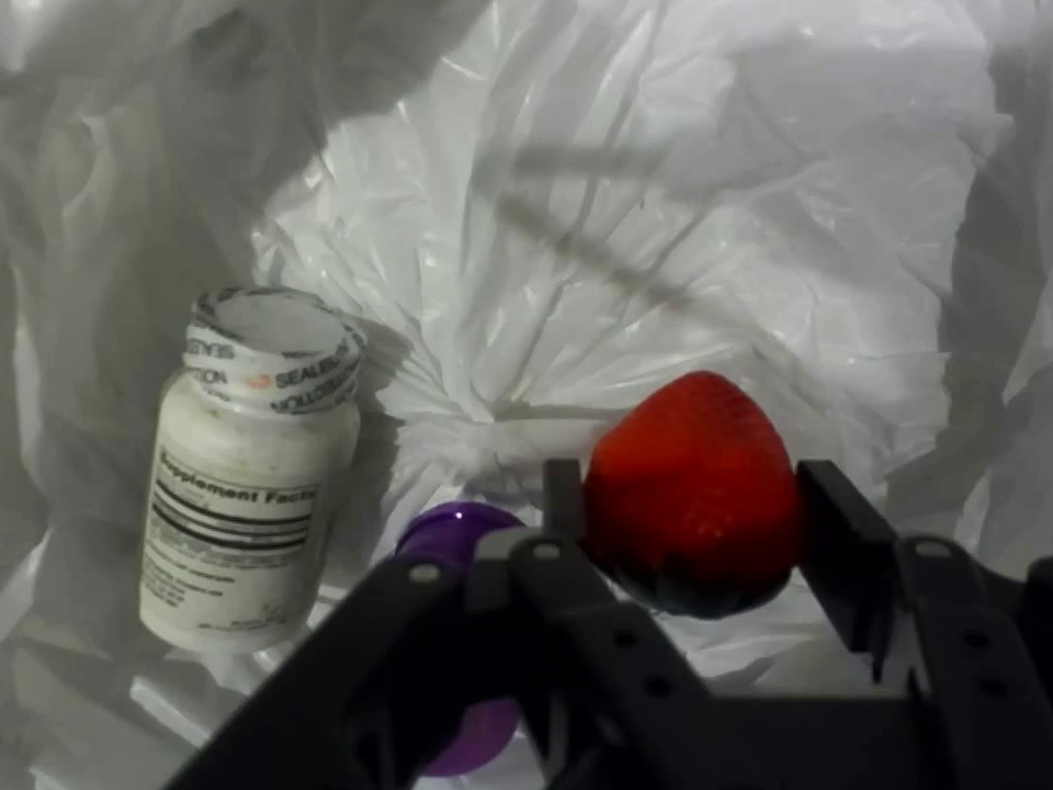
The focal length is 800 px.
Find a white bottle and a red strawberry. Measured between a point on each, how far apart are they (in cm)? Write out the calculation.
White bottle: pixel (236, 516), depth ≈ 18.1 cm
Red strawberry: pixel (701, 465), depth ≈ 15.3 cm
Gap in the image plane ≈ 10.0 cm
Depth gap = 18.1 - 15.3 = 2.8 cm
Total distance = sqrt(gap in the image plane^2 + depth gap^2) = sqrt(10.0^2 + 2.8^2) = 10.4 cm
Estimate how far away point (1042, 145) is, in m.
0.167
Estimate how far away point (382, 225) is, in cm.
19.6
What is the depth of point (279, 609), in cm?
19.9
